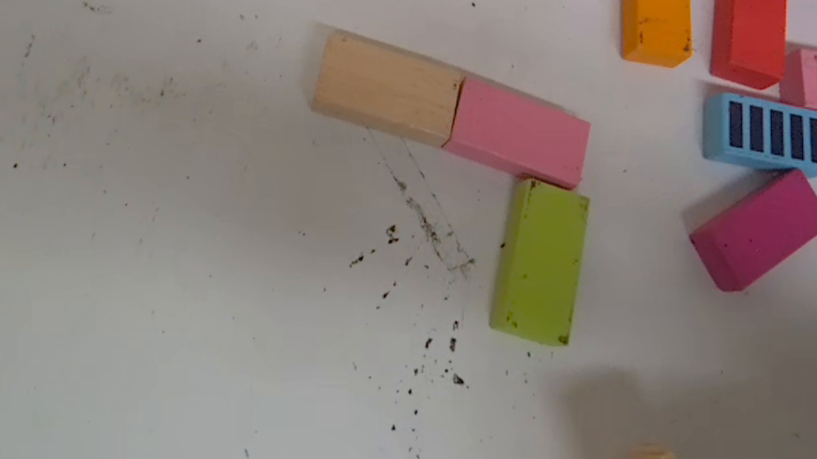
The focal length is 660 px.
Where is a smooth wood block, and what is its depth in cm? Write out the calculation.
Pixel: (381, 86)
Endpoints: (320, 69), (456, 108)
Apparent size = sqrt((456 - 320)^2 + (108 - 69)^2) = 141 px
Real size ≈ 5.9 cm
Distance = focal length * real size / apparent size = 660 * 5.9 / 141 = 27.6 cm
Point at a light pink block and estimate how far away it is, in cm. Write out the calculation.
Pixel: (512, 132)
Endpoints: (456, 112), (583, 158)
Apparent size = sqrt((583 - 456)^2 + (158 - 112)^2) = 135 px
Real size ≈ 5.8 cm
Distance = focal length * real size / apparent size = 660 * 5.8 / 135 = 28.4 cm
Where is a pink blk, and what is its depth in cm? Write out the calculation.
Pixel: (768, 226)
Endpoints: (741, 201), (780, 262)
Apparent size = sqrt((780 - 741)^2 + (262 - 201)^2) = 72 px
Real size ≈ 3.0 cm
Distance = focal length * real size / apparent size = 660 * 3.0 / 72 = 27.5 cm
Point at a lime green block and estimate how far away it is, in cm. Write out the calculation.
Pixel: (539, 270)
Endpoints: (528, 339), (553, 186)
Apparent size = sqrt((553 - 528)^2 + (339 - 186)^2) = 155 px
Real size ≈ 6.0 cm
Distance = focal length * real size / apparent size = 660 * 6.0 / 155 = 25.5 cm
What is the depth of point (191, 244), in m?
0.26
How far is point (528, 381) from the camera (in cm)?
27.2
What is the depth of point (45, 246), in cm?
24.8
